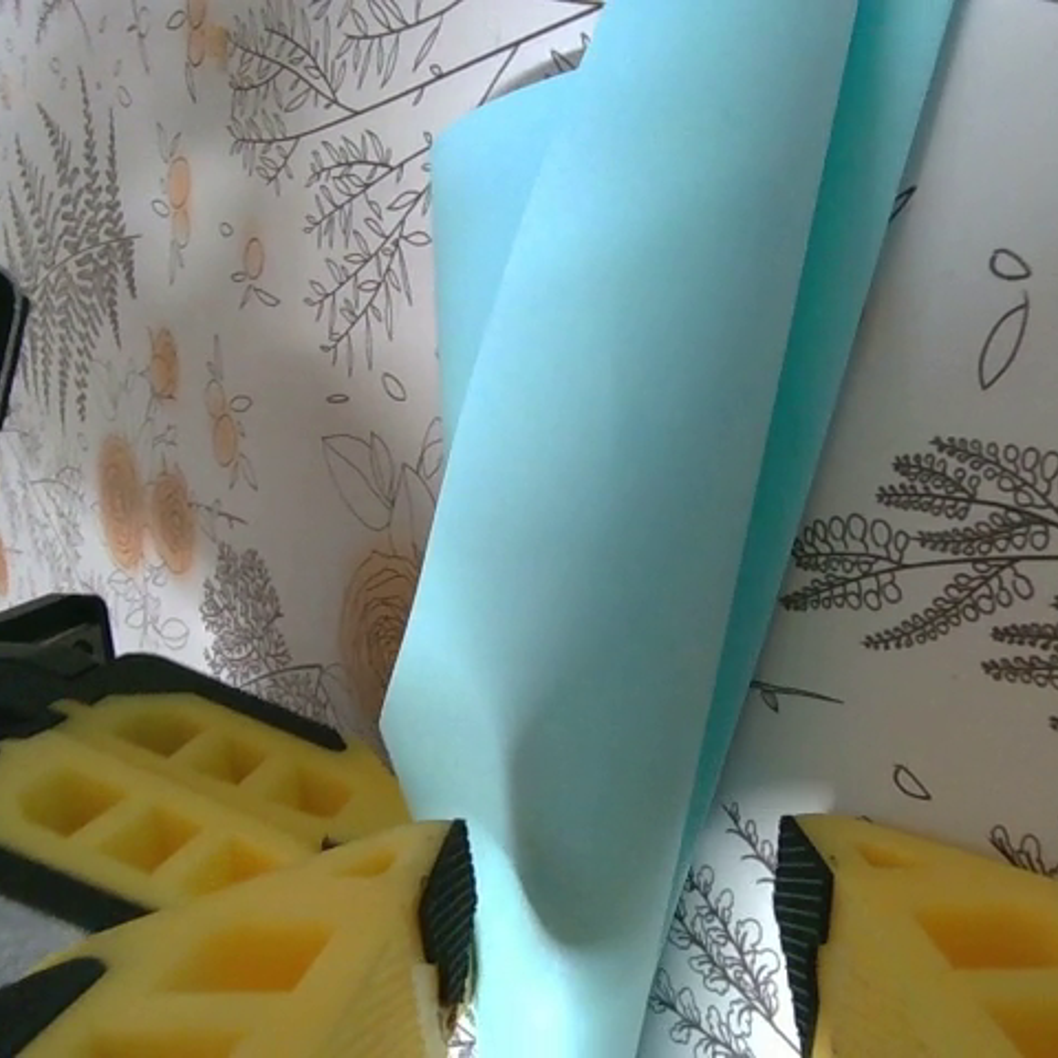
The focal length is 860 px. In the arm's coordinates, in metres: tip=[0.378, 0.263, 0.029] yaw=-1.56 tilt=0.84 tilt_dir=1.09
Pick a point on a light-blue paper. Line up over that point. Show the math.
Light-blue paper: pixel (651, 287)
Where the gripper would land: (679, 831)
Gap right in the picture ≈ 0.005 m, ignoring height (the point only appears left of the landing spot because of the viewpoint)
Gap up in the picture ≈ 0.060 m
Picture right, in the arm's axes = (cos(yaw), sin(yaw)) = (cos(-1.56), sin(-1.56)) = (0.011, -1.000)
Picture up, in the arm's axes = (-sin(yaw), cos(yaw)) = (1.000, 0.011)
Move = gap right * picture right + gap up * picture up = 0.005 * (0.011, -1.000) + 0.060 * (1.000, 0.011) = (0.060, -0.004) m
Target = tip + move = (0.378, 0.263) + (0.060, -0.004) = (0.438, 0.259) m
Distance to move = sqrt(0.060^2 + (-0.004)^2) = 0.060 m
Lined up to begin with (within 0.02 m)? 0.060 >= 0.02, so no
